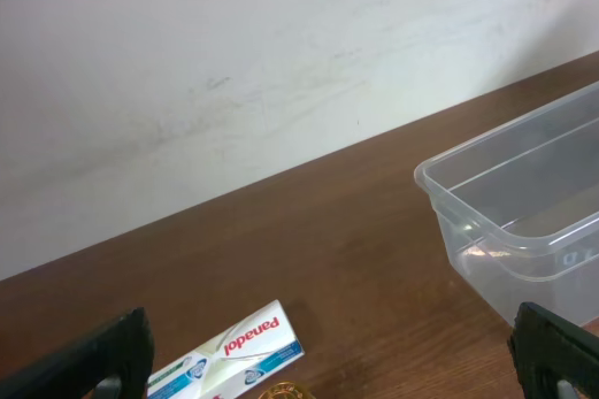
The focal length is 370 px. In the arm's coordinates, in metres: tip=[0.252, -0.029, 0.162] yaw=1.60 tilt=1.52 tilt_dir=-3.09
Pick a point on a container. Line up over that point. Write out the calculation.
Container: at (558, 243)
Where the gripper would land: below the picture
Offset right in the picture: about 0.101 m
Offset up in the picture: about 0.093 m
Picture right, in the arm's axes = (cos(yaw), sin(yaw)) = (cos(1.60), sin(1.60)) = (-0.029, 1.000)
Picture up, in the arm's axes = (-sin(yaw), cos(yaw)) = (-1.000, -0.029)
Move = offset right * picture right + offset up * picture up = 0.101 * (-0.029, 1.000) + 0.093 * (-1.000, -0.029) = (-0.096, 0.098) m
Target = tip + move = (0.252, -0.029) + (-0.096, 0.098) = (0.156, 0.069) m
Distance to move = sqrt((-0.096)^2 + 0.098^2) = 0.137 m
Already lined up (within 0.02 m)? 0.137 >= 0.02, so no
